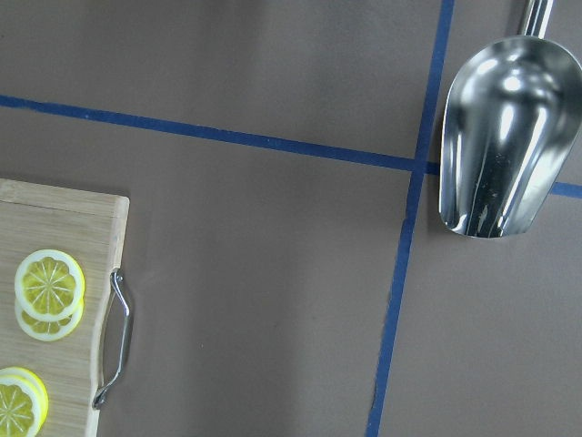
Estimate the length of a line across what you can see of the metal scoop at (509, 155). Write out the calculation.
Physical size ≈ 14.4 cm
Endpoints: (505, 235), (517, 36)
Size in the image = sqrt((517 - 505)^2 + (235 - 36)^2) = 199 px
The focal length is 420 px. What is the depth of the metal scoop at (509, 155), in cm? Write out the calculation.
Distance from the camera = focal length * physical size / size in the image = 420 * 14.4 / 199 = 30.4 cm
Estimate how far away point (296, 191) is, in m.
0.352
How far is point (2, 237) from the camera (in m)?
0.354
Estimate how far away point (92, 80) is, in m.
0.367
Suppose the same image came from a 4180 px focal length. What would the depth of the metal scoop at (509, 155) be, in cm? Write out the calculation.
Distance from the camera = focal length * physical size / size in the image = 4180 * 14.4 / 199 = 302.5 cm
